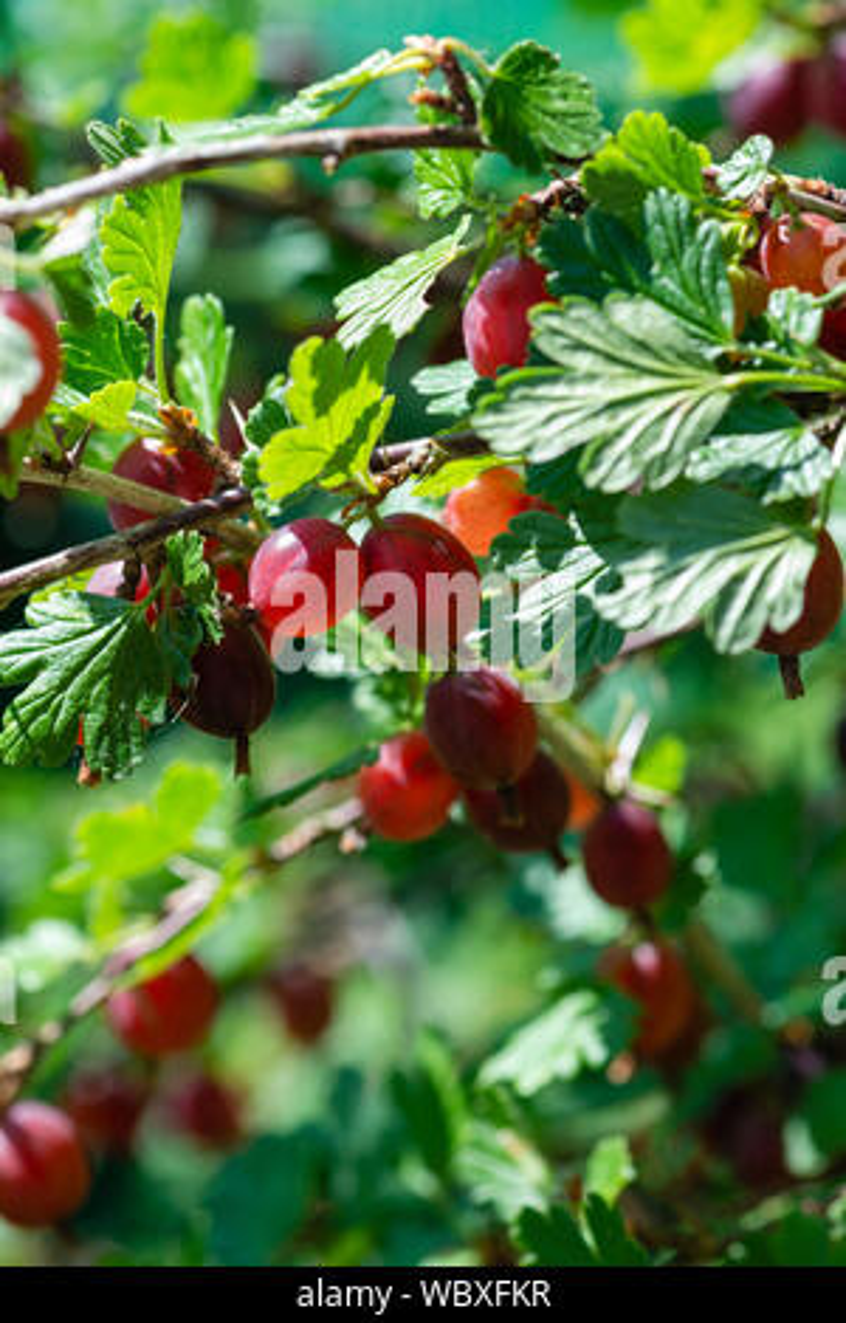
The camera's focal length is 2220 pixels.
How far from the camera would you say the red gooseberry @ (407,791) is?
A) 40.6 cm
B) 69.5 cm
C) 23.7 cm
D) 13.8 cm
A)

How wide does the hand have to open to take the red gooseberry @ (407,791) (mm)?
18 mm

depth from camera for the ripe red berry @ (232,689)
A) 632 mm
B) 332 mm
B)

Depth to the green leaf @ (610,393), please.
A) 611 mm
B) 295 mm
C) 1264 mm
B)

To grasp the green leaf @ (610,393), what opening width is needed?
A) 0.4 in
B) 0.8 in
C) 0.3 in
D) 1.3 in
D)

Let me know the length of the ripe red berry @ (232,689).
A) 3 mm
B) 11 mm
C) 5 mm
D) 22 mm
D)

